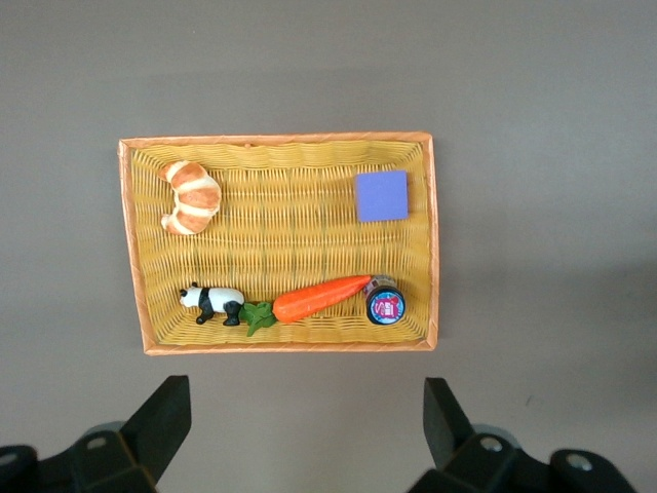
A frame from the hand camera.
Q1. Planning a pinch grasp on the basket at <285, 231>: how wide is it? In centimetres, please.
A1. Probably around 27.6 centimetres.

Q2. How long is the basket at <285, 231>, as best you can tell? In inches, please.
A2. I make the basket at <285, 231> about 15.6 inches.

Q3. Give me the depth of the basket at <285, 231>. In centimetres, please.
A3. Its depth is about 56.7 centimetres.

